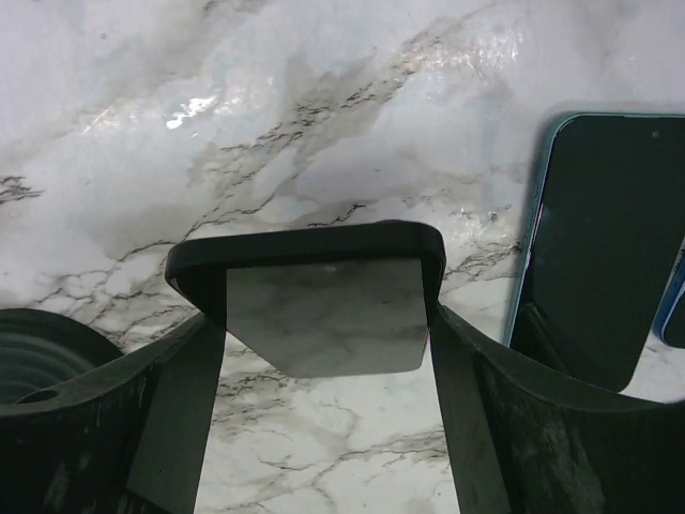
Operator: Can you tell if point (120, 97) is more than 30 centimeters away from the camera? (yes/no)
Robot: no
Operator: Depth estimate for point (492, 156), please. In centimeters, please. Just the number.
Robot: 18.8
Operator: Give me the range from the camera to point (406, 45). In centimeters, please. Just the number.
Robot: 17.0
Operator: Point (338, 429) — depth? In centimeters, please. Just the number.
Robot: 25.0
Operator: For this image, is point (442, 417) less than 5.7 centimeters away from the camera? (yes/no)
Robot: no
